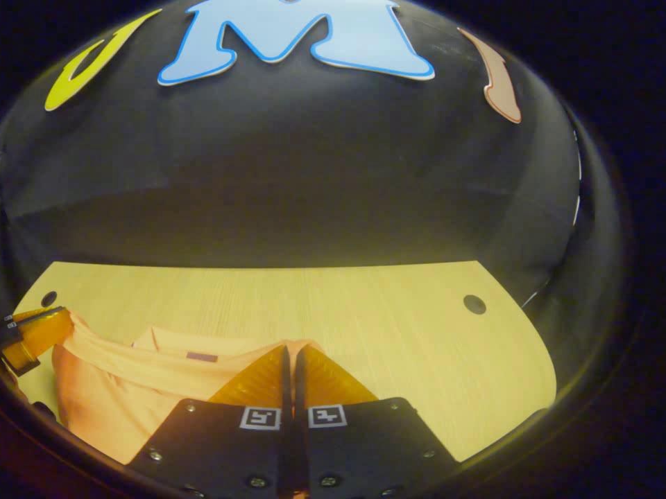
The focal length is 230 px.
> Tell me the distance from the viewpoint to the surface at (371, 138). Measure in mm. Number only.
249
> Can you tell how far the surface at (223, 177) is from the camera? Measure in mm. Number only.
243
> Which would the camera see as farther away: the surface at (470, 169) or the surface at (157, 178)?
surface at (470, 169)
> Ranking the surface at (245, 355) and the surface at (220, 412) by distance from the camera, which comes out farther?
surface at (245, 355)
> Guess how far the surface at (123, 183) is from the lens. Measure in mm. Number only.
196
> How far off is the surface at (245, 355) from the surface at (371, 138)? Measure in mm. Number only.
332
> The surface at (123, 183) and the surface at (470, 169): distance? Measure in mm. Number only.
545
